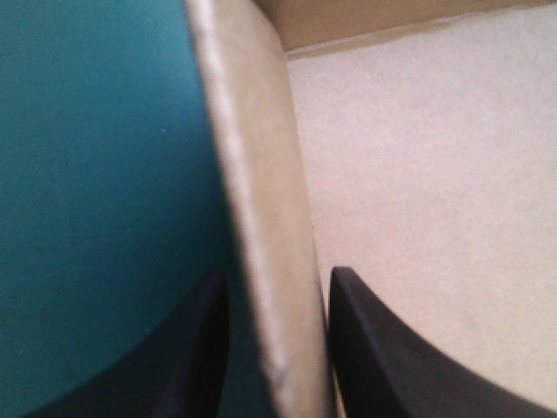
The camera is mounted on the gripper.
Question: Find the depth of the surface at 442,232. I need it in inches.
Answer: That's 6.6in.

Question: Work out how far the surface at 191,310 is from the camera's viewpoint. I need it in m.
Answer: The surface at 191,310 sits about 0.092m away.

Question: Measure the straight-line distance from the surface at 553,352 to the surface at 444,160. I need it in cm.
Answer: Around 9.0cm, point to point.

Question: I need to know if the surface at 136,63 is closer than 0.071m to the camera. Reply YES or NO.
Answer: NO

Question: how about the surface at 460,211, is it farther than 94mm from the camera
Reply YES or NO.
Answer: YES

